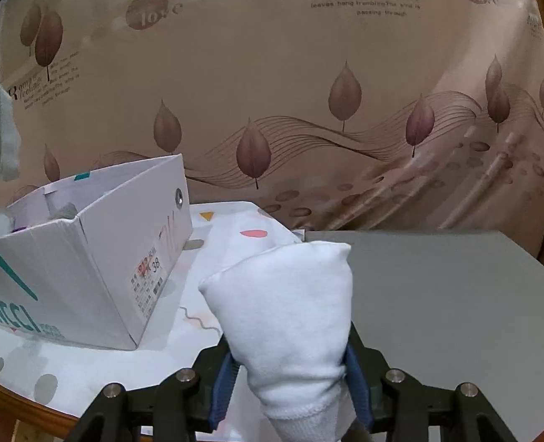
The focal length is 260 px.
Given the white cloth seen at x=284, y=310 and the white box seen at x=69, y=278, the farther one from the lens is the white box.
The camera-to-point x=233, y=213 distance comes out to 41 cm.
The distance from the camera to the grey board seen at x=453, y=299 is 24 cm.
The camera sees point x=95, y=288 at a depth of 14 cm.
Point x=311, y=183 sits 45 cm from the camera.
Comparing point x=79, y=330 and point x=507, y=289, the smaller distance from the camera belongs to point x=79, y=330.
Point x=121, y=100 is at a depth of 36 cm.
